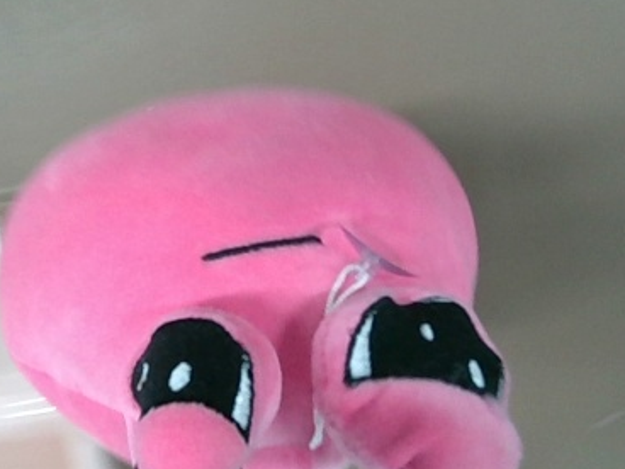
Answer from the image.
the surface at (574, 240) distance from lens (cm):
50
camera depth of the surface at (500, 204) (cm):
49
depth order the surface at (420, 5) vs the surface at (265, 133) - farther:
surface at (420, 5)
